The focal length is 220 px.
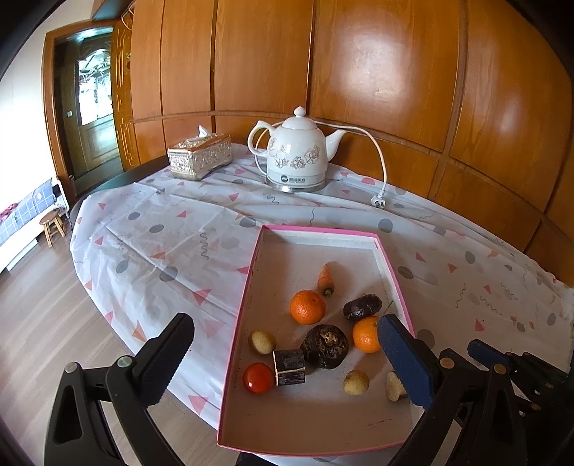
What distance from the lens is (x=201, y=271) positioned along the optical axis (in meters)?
0.300

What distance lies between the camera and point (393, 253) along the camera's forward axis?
349 millimetres

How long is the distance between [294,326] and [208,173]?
0.517m

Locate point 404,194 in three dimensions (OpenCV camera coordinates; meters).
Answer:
(0.307, -0.143, 0.498)

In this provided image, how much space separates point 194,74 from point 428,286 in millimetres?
983

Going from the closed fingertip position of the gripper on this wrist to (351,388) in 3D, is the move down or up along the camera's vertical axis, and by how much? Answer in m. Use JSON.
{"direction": "down", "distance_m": 0.092}

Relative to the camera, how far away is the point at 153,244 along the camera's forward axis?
0.342m

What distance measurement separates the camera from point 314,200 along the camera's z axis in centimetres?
46.7

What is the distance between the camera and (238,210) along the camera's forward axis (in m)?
0.424

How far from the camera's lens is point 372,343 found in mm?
196

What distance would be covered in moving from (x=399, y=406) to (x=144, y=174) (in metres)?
0.864

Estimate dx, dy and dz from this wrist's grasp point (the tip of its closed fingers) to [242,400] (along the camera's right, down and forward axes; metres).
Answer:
(-0.040, 0.108, 0.040)

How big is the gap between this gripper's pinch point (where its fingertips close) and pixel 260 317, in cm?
12.7

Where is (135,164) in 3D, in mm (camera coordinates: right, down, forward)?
(-1014, -579, 1164)

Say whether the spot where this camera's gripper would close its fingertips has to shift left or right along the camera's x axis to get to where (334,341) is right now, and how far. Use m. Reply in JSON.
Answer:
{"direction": "right", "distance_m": 0.049}

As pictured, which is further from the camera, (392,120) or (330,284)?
(392,120)

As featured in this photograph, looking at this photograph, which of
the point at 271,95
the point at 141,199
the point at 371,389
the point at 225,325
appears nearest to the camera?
the point at 371,389

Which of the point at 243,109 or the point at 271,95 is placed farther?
the point at 243,109

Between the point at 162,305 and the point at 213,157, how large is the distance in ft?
1.533

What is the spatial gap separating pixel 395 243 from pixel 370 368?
24.6 centimetres

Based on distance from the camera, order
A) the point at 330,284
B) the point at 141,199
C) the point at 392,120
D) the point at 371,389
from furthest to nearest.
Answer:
the point at 141,199
the point at 392,120
the point at 330,284
the point at 371,389

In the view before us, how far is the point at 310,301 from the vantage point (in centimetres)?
22.5

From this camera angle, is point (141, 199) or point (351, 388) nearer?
point (351, 388)

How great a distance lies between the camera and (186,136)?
80.3 cm

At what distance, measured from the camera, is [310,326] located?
0.788ft

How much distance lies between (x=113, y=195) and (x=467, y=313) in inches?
33.50

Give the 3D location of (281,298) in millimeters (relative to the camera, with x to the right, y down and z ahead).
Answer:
(-5, 60, 270)
